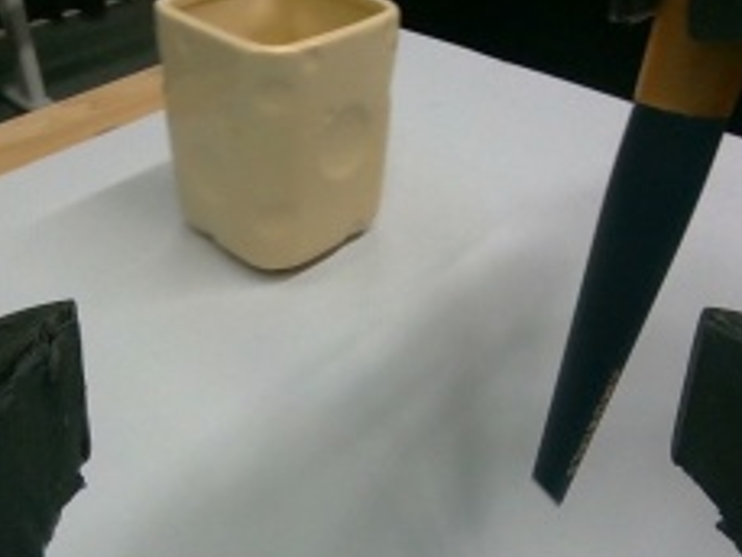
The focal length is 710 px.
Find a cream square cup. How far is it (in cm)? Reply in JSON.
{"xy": [244, 147], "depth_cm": 28.9}
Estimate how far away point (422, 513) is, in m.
0.243
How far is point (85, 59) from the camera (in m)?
2.041
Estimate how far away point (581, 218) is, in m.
0.381
